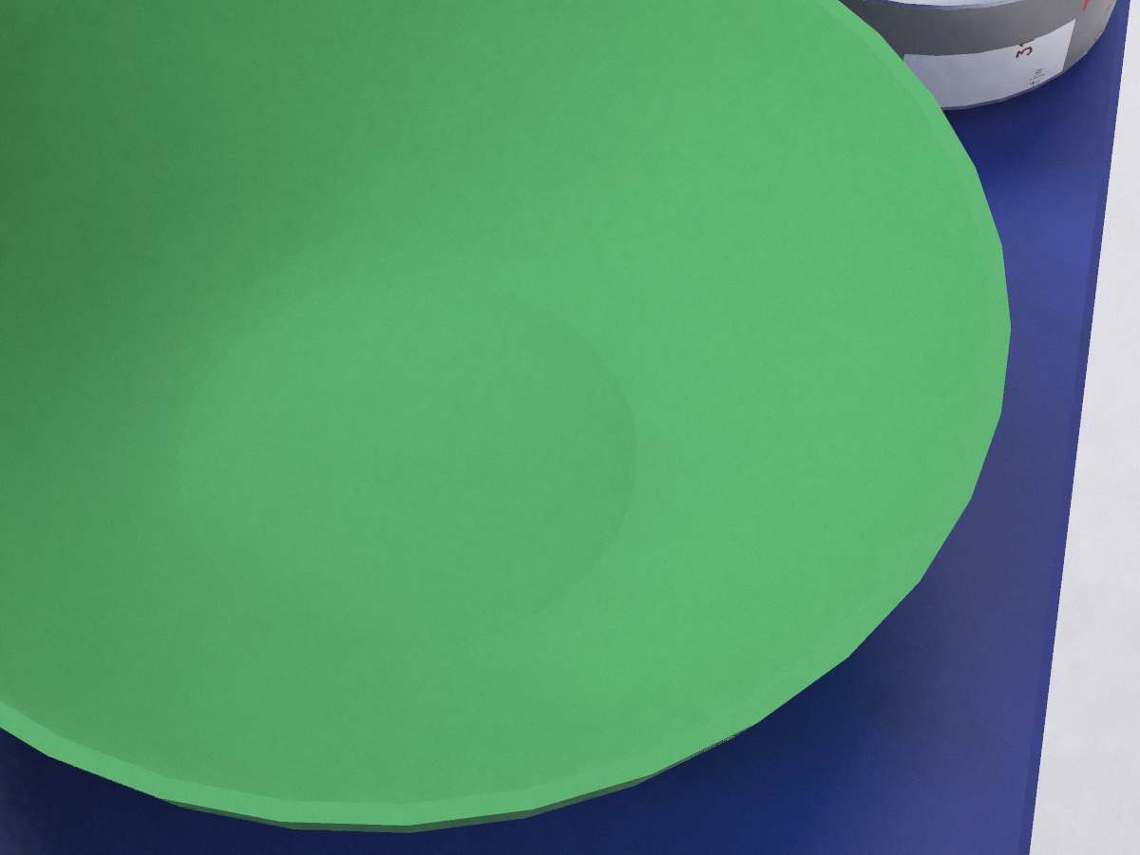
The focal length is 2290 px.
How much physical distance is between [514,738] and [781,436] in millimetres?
71

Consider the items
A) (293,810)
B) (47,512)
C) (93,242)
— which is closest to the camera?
(293,810)

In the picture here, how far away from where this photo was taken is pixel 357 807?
29.1 centimetres

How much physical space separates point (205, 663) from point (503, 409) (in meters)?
0.069

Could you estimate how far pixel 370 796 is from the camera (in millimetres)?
319

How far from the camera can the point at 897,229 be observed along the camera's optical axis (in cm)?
36.9

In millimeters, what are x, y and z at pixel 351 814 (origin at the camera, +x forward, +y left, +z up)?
(291, 28, -49)

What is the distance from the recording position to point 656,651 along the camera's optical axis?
0.352 meters

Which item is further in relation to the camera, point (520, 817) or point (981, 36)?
point (981, 36)

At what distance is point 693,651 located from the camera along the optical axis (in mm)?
347

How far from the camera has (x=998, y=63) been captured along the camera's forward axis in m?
0.422

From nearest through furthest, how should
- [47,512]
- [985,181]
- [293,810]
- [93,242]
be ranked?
1. [293,810]
2. [47,512]
3. [93,242]
4. [985,181]

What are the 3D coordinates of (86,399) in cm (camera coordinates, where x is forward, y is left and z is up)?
(38.2, 8.1, 0.5)

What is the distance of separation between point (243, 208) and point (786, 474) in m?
0.110

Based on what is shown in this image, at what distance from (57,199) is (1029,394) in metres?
0.170

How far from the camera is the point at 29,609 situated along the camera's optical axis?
345mm

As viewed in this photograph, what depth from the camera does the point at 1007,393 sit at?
39.6cm

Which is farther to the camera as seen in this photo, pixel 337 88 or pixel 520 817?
pixel 337 88

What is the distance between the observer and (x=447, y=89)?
16.14 inches

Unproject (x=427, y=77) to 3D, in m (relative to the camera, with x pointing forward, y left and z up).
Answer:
(0.410, 0.025, 0.063)

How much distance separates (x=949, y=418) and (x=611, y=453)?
66 mm

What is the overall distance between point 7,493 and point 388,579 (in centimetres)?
6.2
